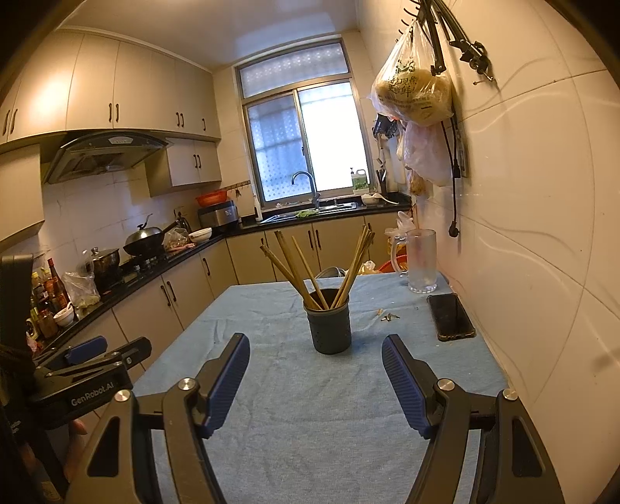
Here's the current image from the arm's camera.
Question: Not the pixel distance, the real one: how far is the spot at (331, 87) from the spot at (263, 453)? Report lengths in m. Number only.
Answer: 2.505

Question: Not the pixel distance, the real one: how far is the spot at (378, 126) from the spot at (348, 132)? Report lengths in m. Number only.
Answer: 0.603

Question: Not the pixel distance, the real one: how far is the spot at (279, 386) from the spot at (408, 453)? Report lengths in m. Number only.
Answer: 0.229

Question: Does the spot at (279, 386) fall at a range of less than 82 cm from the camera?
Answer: Yep

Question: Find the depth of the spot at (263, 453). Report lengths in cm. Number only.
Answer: 23.8

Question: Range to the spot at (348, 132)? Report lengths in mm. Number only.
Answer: 1902

